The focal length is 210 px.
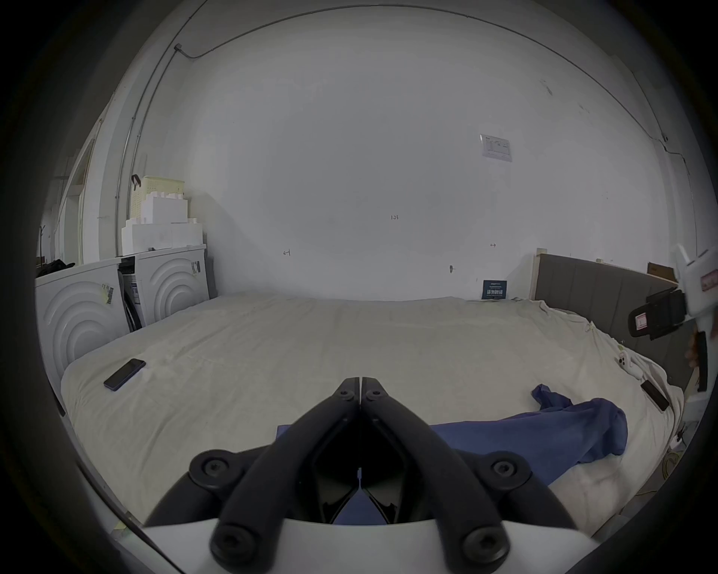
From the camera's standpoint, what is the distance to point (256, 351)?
0.570 meters

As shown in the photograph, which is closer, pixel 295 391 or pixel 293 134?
pixel 295 391

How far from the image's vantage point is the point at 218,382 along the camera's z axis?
0.407m

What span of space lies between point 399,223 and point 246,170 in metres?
1.067

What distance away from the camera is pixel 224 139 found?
3.625 feet

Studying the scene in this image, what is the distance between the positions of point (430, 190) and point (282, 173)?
2.940 feet

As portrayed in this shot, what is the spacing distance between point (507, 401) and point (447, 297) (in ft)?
2.867

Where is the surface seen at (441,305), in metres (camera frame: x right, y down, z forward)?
(0.416, 0.090, 1.032)

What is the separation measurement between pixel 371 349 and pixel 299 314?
0.426 meters

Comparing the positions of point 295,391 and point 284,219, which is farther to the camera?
point 284,219

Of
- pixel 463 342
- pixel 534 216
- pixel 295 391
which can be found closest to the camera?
pixel 295 391

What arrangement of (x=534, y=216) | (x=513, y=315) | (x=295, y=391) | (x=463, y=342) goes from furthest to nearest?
(x=534, y=216) → (x=513, y=315) → (x=463, y=342) → (x=295, y=391)

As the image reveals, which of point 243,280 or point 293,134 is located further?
point 243,280

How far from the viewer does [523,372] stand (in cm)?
42.6

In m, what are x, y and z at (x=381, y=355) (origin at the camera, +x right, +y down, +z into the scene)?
(0.064, 0.192, 0.582)

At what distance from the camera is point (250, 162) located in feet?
3.728

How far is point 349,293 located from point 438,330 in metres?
0.638

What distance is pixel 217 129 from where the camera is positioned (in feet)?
3.570

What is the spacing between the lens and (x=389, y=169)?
1.077 meters

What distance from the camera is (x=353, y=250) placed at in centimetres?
119.9

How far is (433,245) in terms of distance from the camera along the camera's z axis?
3.757ft

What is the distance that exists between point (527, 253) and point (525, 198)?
0.355 metres

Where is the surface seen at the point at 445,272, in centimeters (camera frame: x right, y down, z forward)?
(50.2, -8.9, 116.9)
